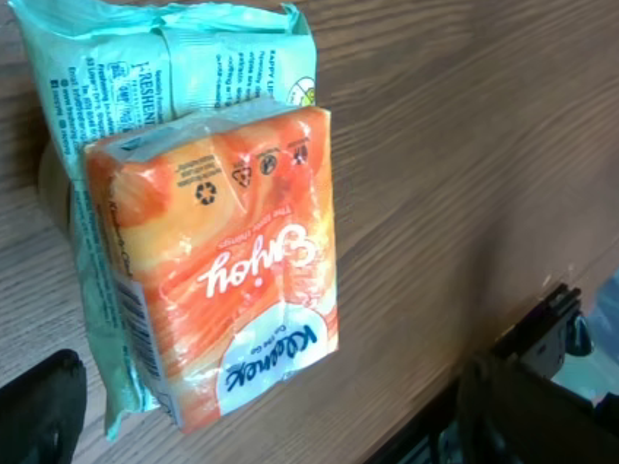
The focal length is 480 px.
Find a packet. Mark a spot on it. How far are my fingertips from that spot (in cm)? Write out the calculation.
Where the fingertips would meet: pixel (257, 374), depth ~ 9.5 cm
Packet: pixel (210, 184), depth ~ 9.7 cm
Ahead = object depth - fingertip depth = 9.7 - 9.5 = 0.2 cm
Right of the fingertips ~ -1.0 cm
Down from the fingertips ~ -3.8 cm
Total distance = sqrt(ahead**2 + right**2 + down**2) = sqrt(0.2**2 + (-1.0)**2 + (-3.8)**2) = 3.9 cm
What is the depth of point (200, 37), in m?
0.114
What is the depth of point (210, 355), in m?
0.113
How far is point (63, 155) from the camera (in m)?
0.109
